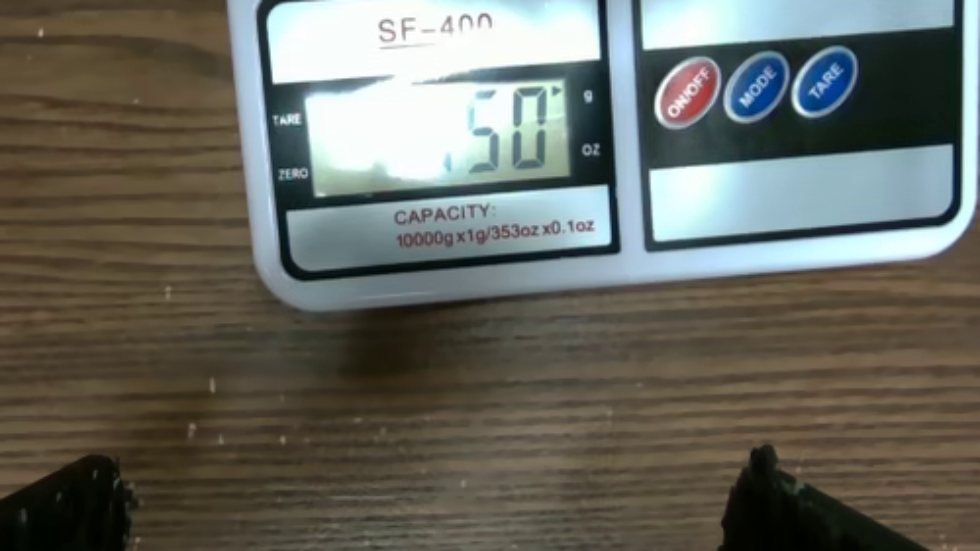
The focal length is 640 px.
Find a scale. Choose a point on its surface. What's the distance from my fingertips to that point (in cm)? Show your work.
Where the fingertips would meet: pixel (431, 495), depth: about 9.5 cm
Scale: pixel (622, 112), depth: about 12.7 cm
Ahead = object depth - fingertip depth = 12.7 - 9.5 = 3.2 cm
Right of the fingertips: about 3.8 cm
Down from the fingertips: about -6.5 cm
Total distance = sqrt(ahead^2 + right^2 + down^2) = sqrt(3.2^2 + 3.8^2 + (-6.5)^2) = 8.2 cm
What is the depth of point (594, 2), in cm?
12.5
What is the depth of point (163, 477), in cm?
13.9
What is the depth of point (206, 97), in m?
0.142
